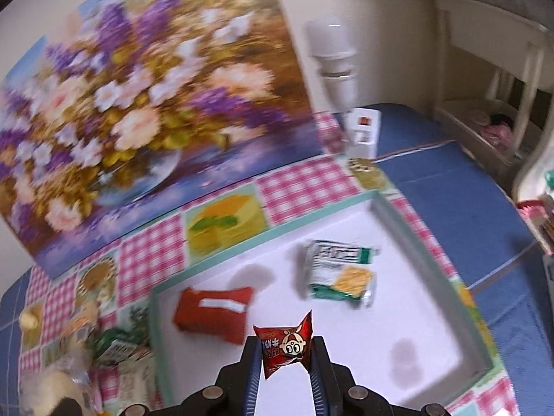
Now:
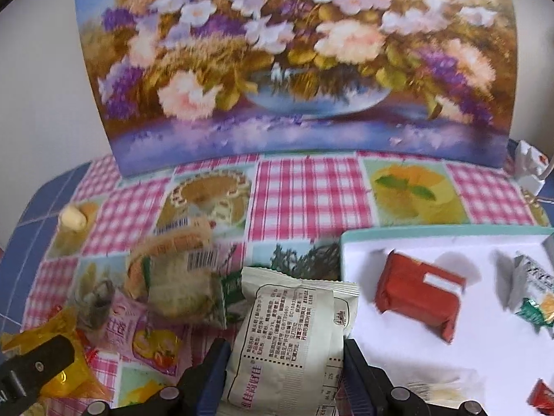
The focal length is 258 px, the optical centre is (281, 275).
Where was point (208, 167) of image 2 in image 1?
[95, 259]
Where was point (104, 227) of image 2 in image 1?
[48, 321]
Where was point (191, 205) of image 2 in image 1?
[88, 292]
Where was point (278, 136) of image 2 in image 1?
[126, 219]
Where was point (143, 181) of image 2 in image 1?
[63, 280]
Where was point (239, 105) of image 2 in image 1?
[94, 209]
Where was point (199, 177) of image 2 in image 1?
[90, 268]
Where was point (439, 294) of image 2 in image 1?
[212, 312]
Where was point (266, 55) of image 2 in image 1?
[92, 169]
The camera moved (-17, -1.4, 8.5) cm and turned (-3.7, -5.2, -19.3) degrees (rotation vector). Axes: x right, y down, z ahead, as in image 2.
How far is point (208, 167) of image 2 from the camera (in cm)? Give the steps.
In image 1: (95, 259)
Lens distortion: too large to triangulate
Depth ≈ 31.0 cm
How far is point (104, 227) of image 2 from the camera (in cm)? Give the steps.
In image 1: (48, 321)
Lens distortion: too large to triangulate
Depth ≈ 29.3 cm
